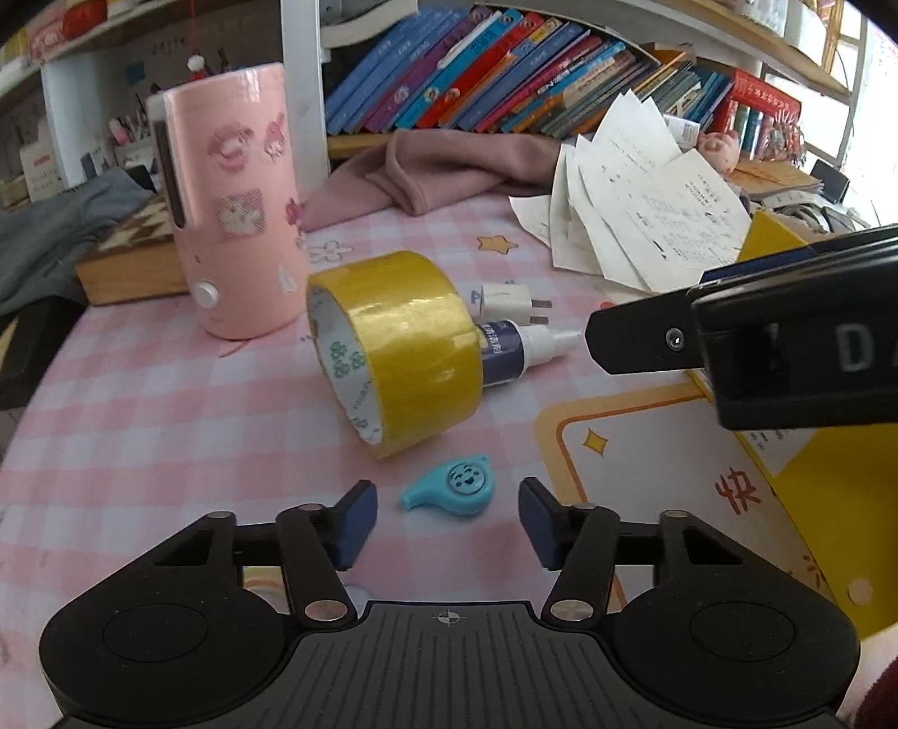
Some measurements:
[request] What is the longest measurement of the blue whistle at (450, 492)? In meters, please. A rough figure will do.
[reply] The span of the blue whistle at (450, 492) along its longest direction is 0.04 meters.
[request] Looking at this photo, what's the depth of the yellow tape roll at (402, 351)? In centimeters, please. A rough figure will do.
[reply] The distance from the camera to the yellow tape roll at (402, 351) is 14 centimeters.
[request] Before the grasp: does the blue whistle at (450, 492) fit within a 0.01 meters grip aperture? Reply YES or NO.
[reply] NO
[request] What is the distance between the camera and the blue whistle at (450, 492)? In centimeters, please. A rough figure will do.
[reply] In camera coordinates, the blue whistle at (450, 492) has a depth of 17 centimeters.
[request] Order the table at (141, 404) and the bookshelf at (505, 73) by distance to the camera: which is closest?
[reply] Of the bookshelf at (505, 73) and the table at (141, 404), the one nearer the lens is the table.
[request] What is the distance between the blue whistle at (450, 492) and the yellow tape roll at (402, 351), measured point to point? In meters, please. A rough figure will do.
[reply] The Euclidean distance from the blue whistle at (450, 492) to the yellow tape roll at (402, 351) measures 0.06 meters.
